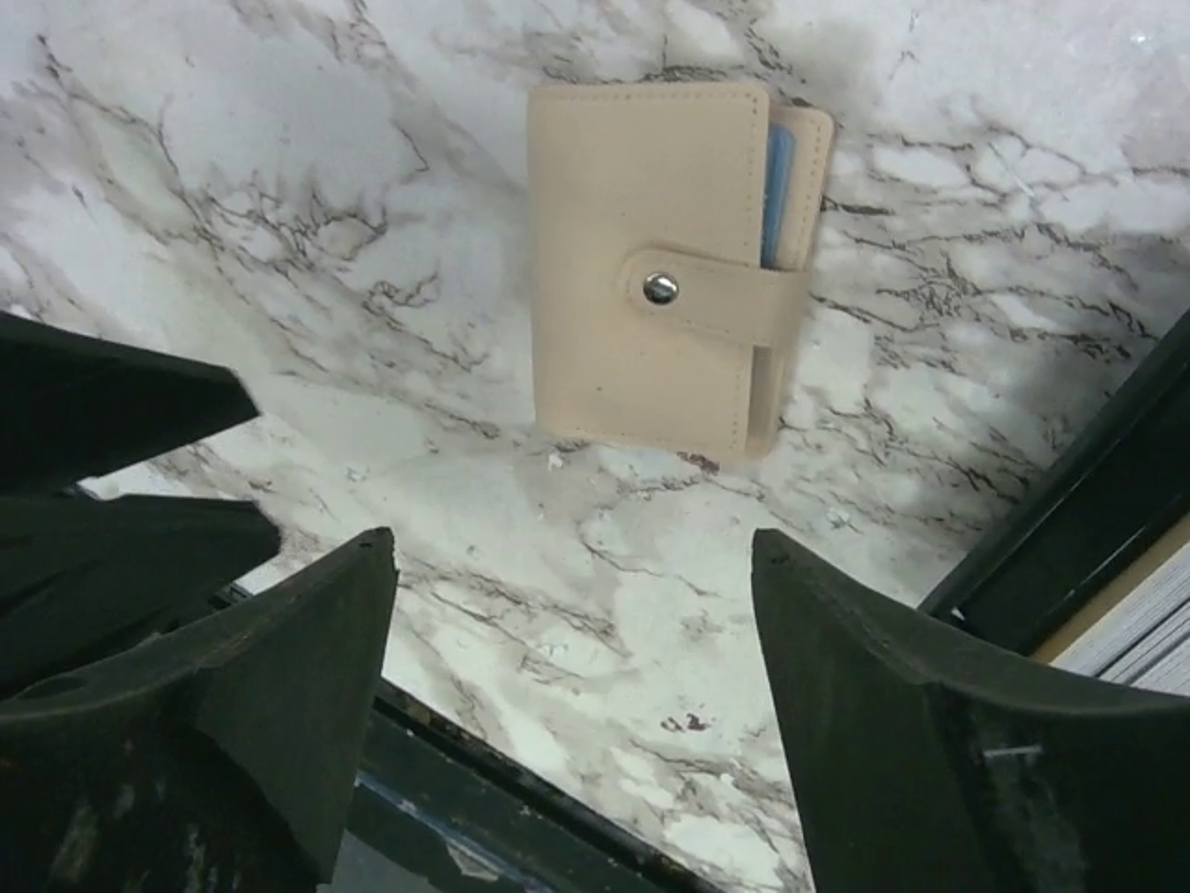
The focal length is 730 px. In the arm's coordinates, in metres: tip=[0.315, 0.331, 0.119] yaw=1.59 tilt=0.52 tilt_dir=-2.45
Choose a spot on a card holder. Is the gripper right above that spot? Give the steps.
Card holder: pixel (662, 326)
Spot straight below the gripper: (679, 391)
Offset right in the picture ≈ -0.006 m
Offset up in the picture ≈ 0.020 m
Picture right, in the arm's axes = (cos(yaw), sin(yaw)) = (cos(1.59), sin(1.59)) = (-0.019, 1.000)
Picture up, in the arm's axes = (-sin(yaw), cos(yaw)) = (-1.000, -0.019)
Move = offset right × picture right + offset up × picture up = -0.006 × (-0.019, 1.000) + 0.020 × (-1.000, -0.019) = (-0.020, -0.006) m
Target = tip + move = (0.315, 0.331) + (-0.020, -0.006) = (0.295, 0.325) m
Distance to move = √((-0.020)² + (-0.006)²) = 0.021 m
Lined up (within 0.02 m)? 0.021 ≥ 0.02, so no
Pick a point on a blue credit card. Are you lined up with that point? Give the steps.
Blue credit card: pixel (778, 166)
Spot straight below the gripper: (679, 391)
Offset right in the picture ≈ 0.022 m
Offset up in the picture ≈ 0.064 m
Picture right, in the arm's axes = (cos(yaw), sin(yaw)) = (cos(1.59), sin(1.59)) = (-0.019, 1.000)
Picture up, in the arm's axes = (-sin(yaw), cos(yaw)) = (-1.000, -0.019)
Move = offset right × picture right + offset up × picture up = 0.022 × (-0.019, 1.000) + 0.064 × (-1.000, -0.019) = (-0.064, 0.021) m
Target = tip + move = (0.315, 0.331) + (-0.064, 0.021) = (0.251, 0.352) m
Distance to move = √((-0.064)² + 0.021²) = 0.067 m
Lined up (within 0.02 m)? 0.067 ≥ 0.02, so no
